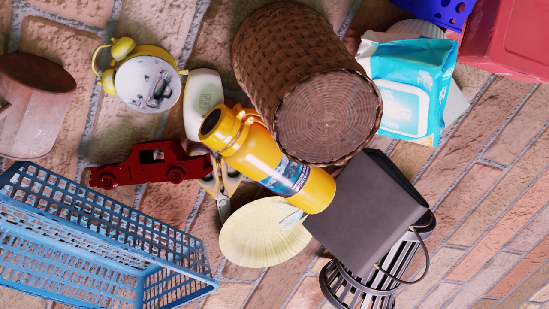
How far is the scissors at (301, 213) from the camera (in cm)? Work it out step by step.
Edge pixels: (281, 226), (342, 169)
Actual size parallel to the image plane ≈ 15.0 cm
Size in the image = sqrt((342 - 281)^2 + (226 - 169)^2) = 83 px
Focal length ≈ 390 px
Depth = focal length * actual size / size in the image = 390 * 15.0 / 83 = 70.5 cm
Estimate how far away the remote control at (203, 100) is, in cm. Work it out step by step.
Edge pixels: (200, 68), (200, 142)
Actual size parallel to the image plane ≈ 10.9 cm
Size in the image = 142 - 68 = 74 px
Depth = focal length * actual size / size in the image = 390 * 10.9 / 74 = 57.4 cm
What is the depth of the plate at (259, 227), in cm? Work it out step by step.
Edge pixels: (219, 235), (312, 235)
Actual size parallel to the image plane ≈ 17.7 cm
Size in the image = 312 - 219 = 93 px
Depth = focal length * actual size / size in the image = 390 * 17.7 / 93 = 74.2 cm
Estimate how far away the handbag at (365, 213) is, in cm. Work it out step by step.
Edge pixels: (401, 172), (328, 251)
Actual size parallel to the image plane ≈ 17.5 cm
Size in the image = sqrt((401 - 328)^2 + (251 - 172)^2) = 108 px
Depth = focal length * actual size / size in the image = 390 * 17.5 / 108 = 63.2 cm
